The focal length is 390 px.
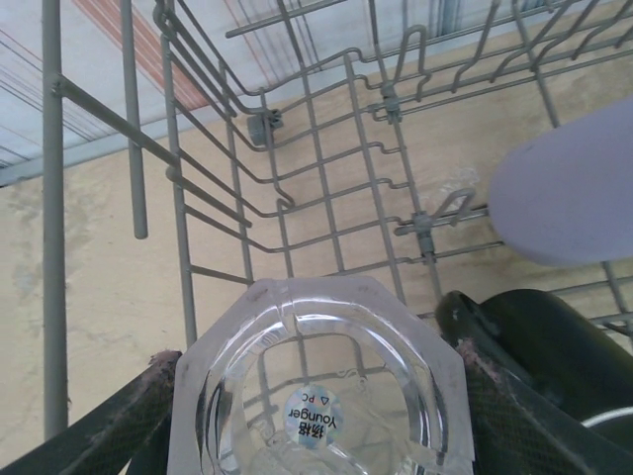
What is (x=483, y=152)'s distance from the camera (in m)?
0.31

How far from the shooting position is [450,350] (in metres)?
0.08

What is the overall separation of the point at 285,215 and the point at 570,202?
223 millimetres

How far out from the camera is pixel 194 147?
1.264 ft

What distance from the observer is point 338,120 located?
0.32 m

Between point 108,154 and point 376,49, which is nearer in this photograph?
point 376,49

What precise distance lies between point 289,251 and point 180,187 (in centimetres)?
16.2

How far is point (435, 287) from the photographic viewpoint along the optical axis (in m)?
0.27

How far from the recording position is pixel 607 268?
0.26 metres

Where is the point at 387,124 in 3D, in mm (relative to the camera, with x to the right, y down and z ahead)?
(65, -96, 334)

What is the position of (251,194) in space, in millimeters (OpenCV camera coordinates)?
(-56, -38, 358)

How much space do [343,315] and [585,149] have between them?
0.462 ft

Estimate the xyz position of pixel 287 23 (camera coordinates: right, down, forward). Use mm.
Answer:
(-18, -153, 277)

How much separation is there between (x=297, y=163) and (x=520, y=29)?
21.3 centimetres

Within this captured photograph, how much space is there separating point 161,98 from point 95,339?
0.816 feet

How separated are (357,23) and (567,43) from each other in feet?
0.57

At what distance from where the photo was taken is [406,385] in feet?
0.28

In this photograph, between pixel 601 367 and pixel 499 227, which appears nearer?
pixel 601 367

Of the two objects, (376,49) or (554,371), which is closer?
(554,371)

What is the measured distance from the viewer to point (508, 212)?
23.4 cm

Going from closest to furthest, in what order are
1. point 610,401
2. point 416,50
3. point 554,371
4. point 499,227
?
point 610,401 → point 554,371 → point 499,227 → point 416,50

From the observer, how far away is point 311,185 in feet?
1.13

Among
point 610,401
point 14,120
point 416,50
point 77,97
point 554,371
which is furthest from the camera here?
point 14,120
